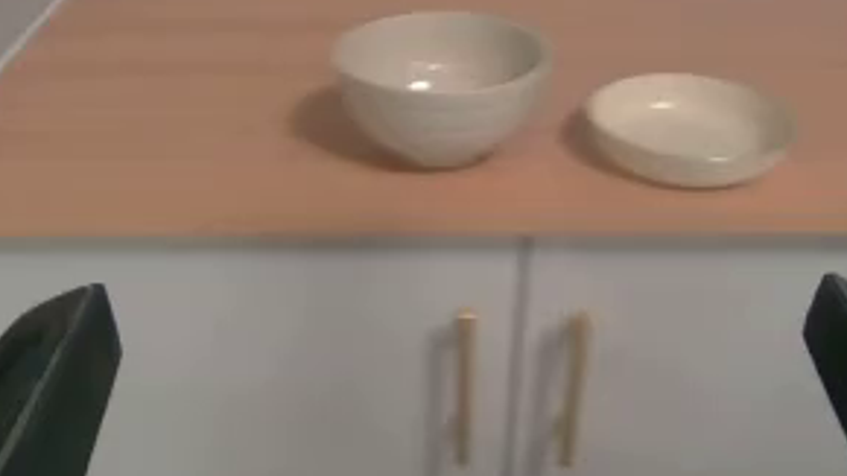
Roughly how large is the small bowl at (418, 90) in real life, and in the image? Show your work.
Real span ≈ 11.9 cm
Edges: (343, 90), (538, 90)
Apparent span = 538 − 343 = 195 px
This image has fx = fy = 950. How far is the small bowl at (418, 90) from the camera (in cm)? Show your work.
Distance = focal length × real span ÷ apparent span = 950 × 11.9 ÷ 195 = 58.0 cm
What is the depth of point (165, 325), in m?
0.63
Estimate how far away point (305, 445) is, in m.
0.71
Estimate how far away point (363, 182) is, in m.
0.59
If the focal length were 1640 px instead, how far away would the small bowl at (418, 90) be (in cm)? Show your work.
Distance = focal length × real span ÷ apparent span = 1640 × 11.9 ÷ 195 = 100.1 cm
